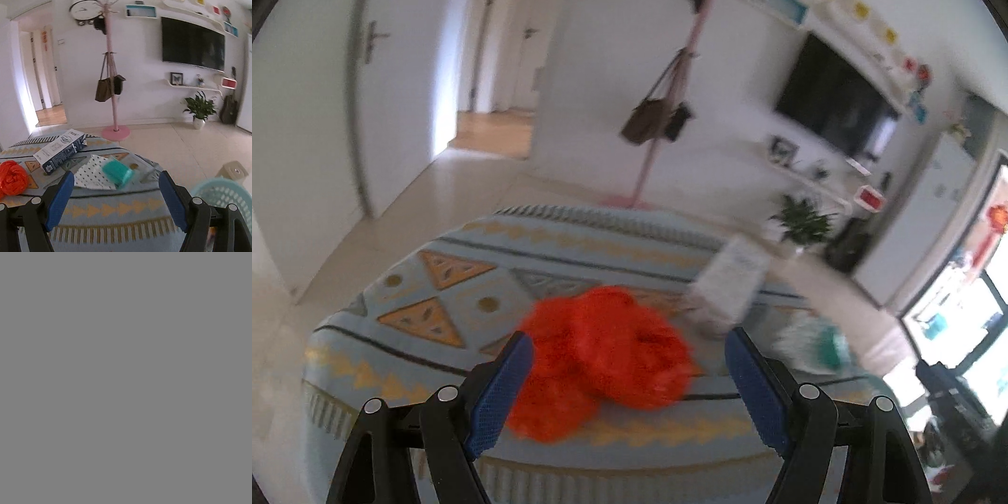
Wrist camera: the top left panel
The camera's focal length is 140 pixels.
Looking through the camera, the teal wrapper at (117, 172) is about 235 mm away.
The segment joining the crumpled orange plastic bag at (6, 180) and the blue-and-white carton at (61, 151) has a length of 150 mm.
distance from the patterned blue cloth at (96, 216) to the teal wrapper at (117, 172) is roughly 86 mm
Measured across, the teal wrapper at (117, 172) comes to 51 mm.
